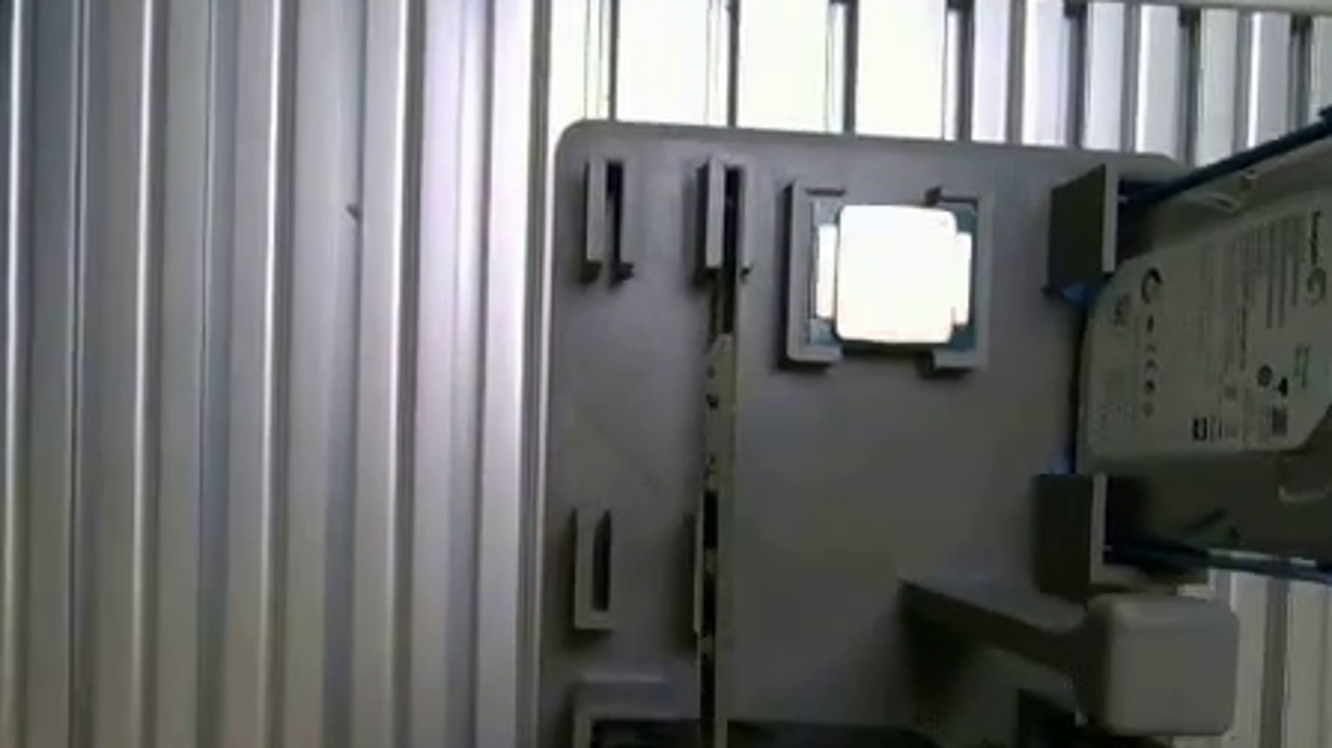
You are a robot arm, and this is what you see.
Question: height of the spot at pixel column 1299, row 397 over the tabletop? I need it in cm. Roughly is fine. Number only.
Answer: 12

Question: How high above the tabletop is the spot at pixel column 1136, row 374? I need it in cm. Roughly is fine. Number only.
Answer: 5

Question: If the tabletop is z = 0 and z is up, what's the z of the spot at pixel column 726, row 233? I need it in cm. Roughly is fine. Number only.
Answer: 2

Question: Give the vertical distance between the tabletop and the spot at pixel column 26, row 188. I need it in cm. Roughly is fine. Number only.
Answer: 0

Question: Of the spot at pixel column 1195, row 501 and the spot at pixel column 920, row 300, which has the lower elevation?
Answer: spot at pixel column 920, row 300

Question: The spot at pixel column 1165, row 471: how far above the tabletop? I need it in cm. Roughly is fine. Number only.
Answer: 7

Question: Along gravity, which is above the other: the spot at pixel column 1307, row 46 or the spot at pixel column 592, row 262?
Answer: spot at pixel column 592, row 262

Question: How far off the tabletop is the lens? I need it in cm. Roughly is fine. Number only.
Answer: 38

